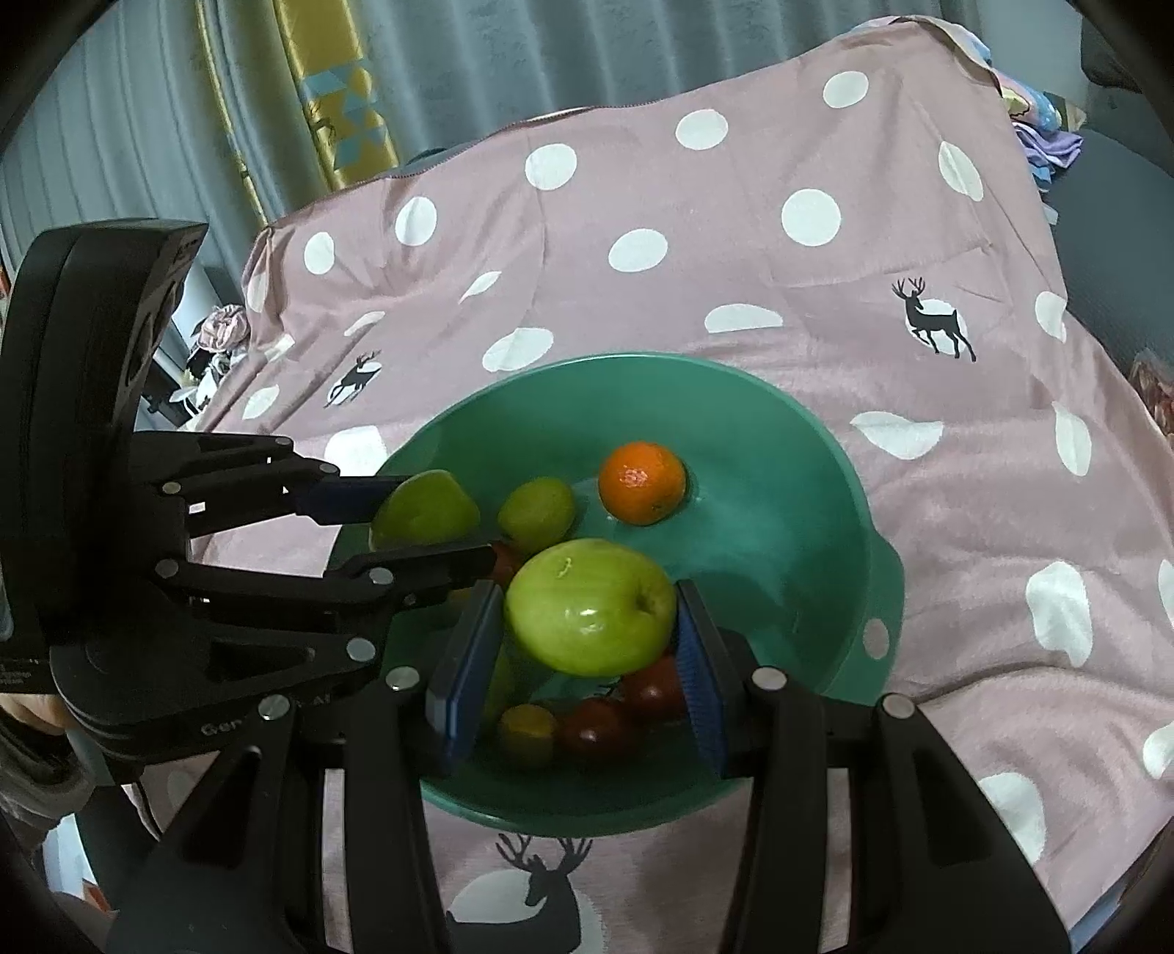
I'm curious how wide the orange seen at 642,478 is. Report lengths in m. 0.042 meters.
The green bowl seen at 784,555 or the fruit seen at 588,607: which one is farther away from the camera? The green bowl.
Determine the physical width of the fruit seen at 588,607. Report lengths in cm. 4.1 centimeters.
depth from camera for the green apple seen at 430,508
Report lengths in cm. 14.3 centimeters.
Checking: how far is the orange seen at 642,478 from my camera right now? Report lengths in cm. 21.7 centimeters.
